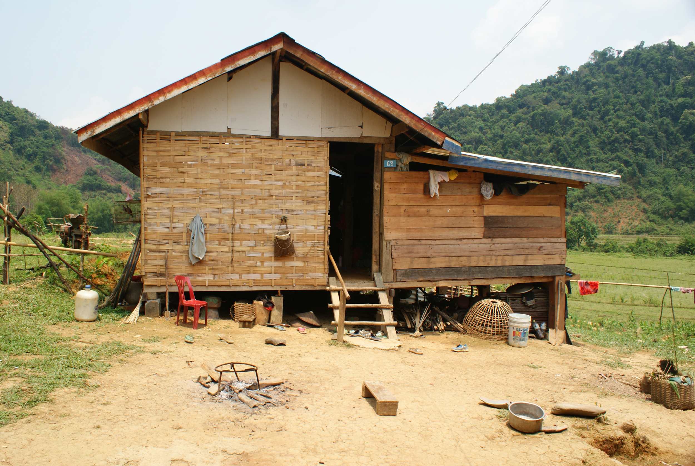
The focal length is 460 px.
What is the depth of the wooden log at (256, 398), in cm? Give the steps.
Edges: (247, 390), (266, 403)
Real span ≈ 26.8 cm
Apparent span = √((266 − 247)² + (403 − 390)²) = 23 px
Distance from the camera = focal length × real span ÷ apparent span = 460 × 26.8 ÷ 23 = 536.0 cm
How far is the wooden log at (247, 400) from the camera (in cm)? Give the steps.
Edges: (237, 393), (256, 407)
Real span ≈ 26.2 cm
Apparent span = √((256 − 237)² + (407 − 393)²) = 24 px
Distance from the camera = focal length × real span ÷ apparent span = 460 × 26.2 ÷ 24 = 502.2 cm
